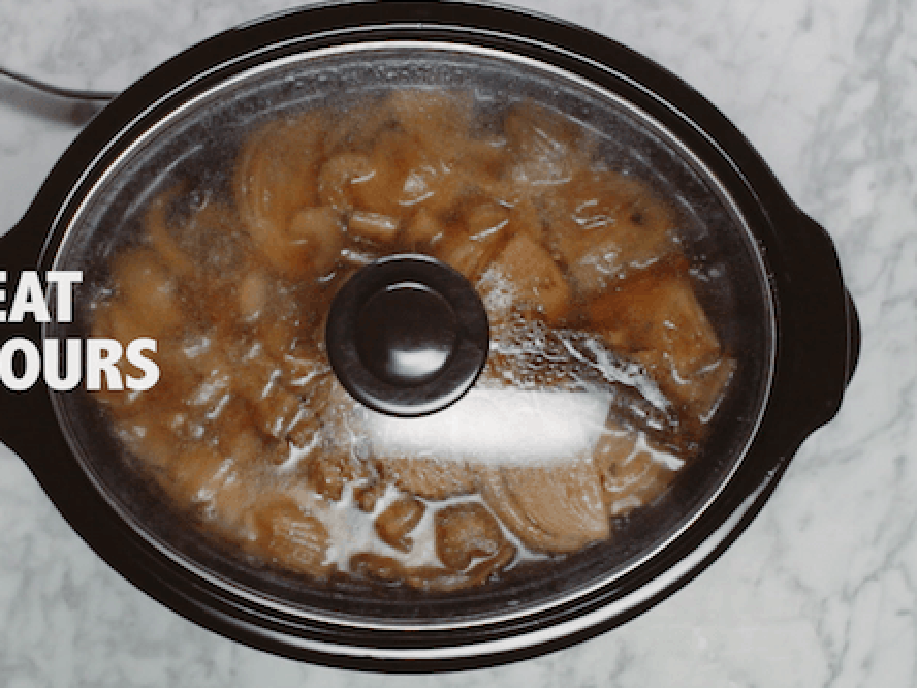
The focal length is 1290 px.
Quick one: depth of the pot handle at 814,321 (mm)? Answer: Its depth is about 595 millimeters.
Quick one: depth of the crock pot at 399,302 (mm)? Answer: Its depth is about 576 millimeters.
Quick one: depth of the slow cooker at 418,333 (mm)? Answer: Its depth is about 579 millimeters.
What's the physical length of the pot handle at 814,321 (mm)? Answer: I make the pot handle at 814,321 about 100 millimeters.
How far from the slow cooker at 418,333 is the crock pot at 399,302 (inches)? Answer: roughly 0.6 inches
